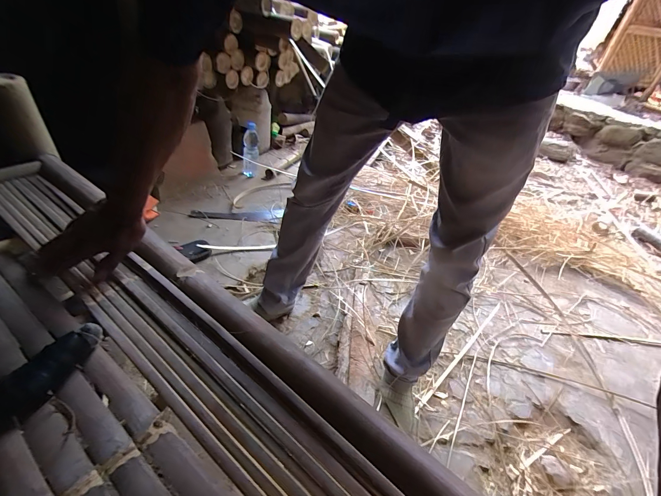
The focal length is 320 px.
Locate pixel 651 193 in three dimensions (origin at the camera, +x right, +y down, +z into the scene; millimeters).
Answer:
(1946, -334, 1946)

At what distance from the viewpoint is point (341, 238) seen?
1.21 meters

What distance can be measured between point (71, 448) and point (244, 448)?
0.541 feet

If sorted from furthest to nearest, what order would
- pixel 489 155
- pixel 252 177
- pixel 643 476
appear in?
pixel 252 177 > pixel 643 476 > pixel 489 155

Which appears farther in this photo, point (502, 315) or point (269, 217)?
point (269, 217)

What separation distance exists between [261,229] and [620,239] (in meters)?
1.78

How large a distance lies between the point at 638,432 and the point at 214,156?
154.7 cm

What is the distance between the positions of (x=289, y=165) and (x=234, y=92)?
366 millimetres

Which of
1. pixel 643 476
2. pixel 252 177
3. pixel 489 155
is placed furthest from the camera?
pixel 252 177

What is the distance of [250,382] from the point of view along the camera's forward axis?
0.41 metres

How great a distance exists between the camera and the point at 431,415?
768mm

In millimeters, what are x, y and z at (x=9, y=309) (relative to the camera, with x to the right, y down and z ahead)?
(-439, 84, 438)

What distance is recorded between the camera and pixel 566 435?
2.614ft

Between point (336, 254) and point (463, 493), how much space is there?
0.85 meters

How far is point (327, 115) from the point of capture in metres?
0.61

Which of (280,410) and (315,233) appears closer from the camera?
(280,410)

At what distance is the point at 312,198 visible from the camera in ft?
2.24

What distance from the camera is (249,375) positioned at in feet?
1.37

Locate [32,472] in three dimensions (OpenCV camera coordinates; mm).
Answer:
(-268, 202, 289)

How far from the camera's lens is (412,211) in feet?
4.32

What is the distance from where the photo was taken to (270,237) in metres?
1.14

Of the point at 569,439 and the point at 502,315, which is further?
the point at 502,315

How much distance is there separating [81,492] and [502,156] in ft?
2.09
